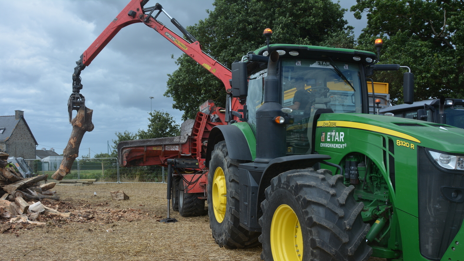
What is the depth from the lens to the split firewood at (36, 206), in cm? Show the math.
Edges: (27, 209), (45, 209)
Physical size parallel to the image plane: about 37.6 cm
Size in pixels = 45 - 27 = 18 px
Focal length: about 360 px
Distance from the camera = focal length * physical size / size in pixels = 360 * 37.6 / 18 = 752.0 cm
